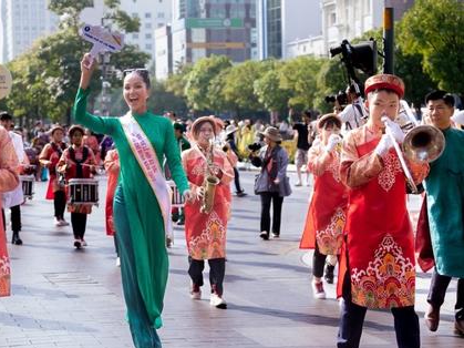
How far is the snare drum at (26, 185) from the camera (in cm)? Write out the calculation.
Opposite edges: (27, 174), (27, 199)
Real span ≈ 37.7 cm
Apparent span = 199 − 174 = 25 px
Focal length ≈ 1200 px
Distance from the camera = focal length × real span ÷ apparent span = 1200 × 37.7 ÷ 25 = 1809.6 cm
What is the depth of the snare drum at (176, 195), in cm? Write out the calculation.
Opposite edges: (173, 180), (178, 207)
Real span ≈ 32.9 cm
Apparent span = √((178 − 173)² + (207 − 180)²) = 27 px
Distance from the camera = focal length × real span ÷ apparent span = 1200 × 32.9 ÷ 27 = 1462.2 cm
